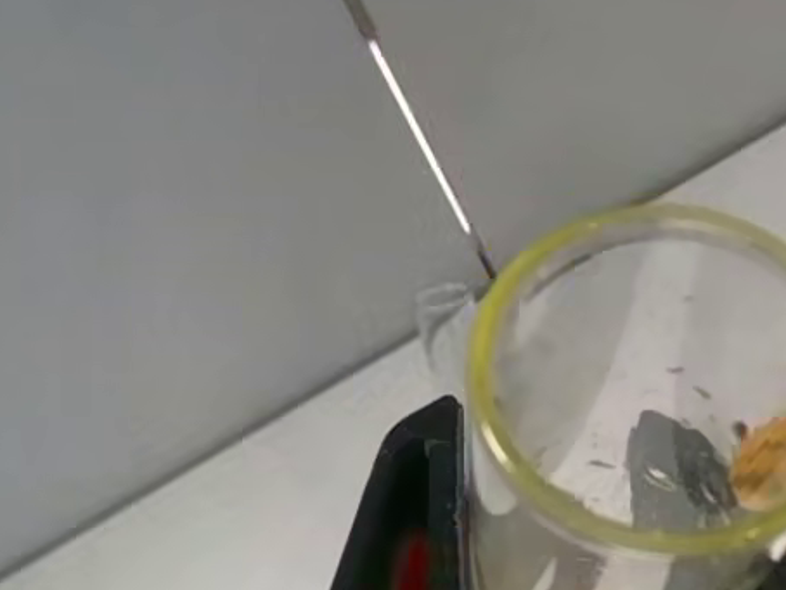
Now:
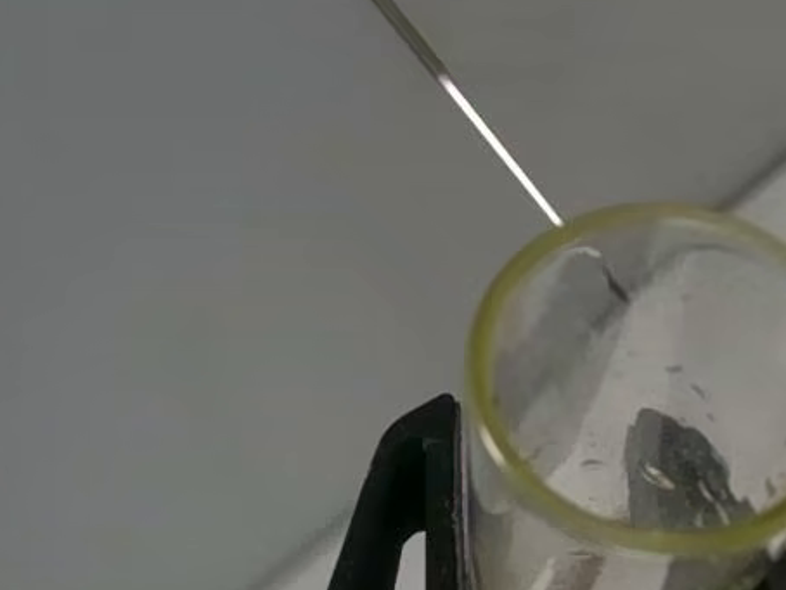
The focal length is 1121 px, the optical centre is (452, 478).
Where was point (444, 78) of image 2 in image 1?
[373, 45]
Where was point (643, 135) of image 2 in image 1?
[547, 134]
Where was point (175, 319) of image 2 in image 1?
[66, 226]
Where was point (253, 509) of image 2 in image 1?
[111, 432]
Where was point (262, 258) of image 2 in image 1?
[164, 182]
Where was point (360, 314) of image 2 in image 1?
[251, 255]
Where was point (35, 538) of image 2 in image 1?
out of view
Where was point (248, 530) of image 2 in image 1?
[102, 453]
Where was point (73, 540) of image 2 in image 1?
out of view
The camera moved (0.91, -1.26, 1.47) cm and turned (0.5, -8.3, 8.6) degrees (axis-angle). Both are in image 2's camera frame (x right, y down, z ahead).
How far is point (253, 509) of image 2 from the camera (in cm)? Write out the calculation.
Match in image 1: (111, 432)
Lens distortion: small
With the camera's turn undone = (111, 432) rotated by (-0.5, 8.3, -8.6) degrees = (279, 481)
Disparity in y = 481 - 509 = -28 px
Pixels from centre = 481 - 478 = 3 px
Depth = (focal length × move down - pixels from centre × move ahead) / disparity = (1121 × (-1.26) - 3 × 1.47) / (-28) = (-1412.46 - 4.41) / (-28) = -1416.87 / (-28) = 50.6 cm
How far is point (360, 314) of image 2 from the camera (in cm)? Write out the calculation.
Match in image 1: (251, 255)
Lens distortion: small
With the camera's turn undone = (251, 255) rotated by (-0.5, 8.3, -8.6) degrees = (385, 289)
Disparity in x = 385 - 360 = 25 px
Pixels from centre = 385 - 452 = -67 px
Depth = (focal length × move right - pixels from centre × move ahead) / disparity = (1121 × 0.91 - (-67) × 1.47) / 25 = (1020.11 - (-98.49)) / 25 = 1118.6 / 25 = 44.7 cm
